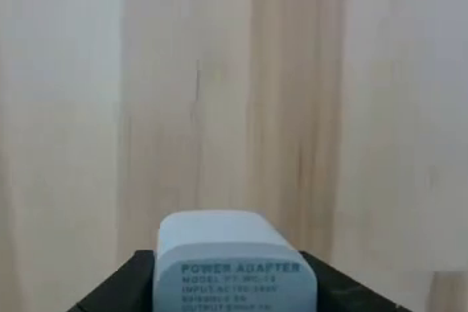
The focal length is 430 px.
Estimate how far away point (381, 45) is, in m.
0.149
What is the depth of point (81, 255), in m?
0.145
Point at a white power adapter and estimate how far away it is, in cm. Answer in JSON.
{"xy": [220, 310], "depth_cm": 8.0}
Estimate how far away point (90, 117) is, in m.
0.140
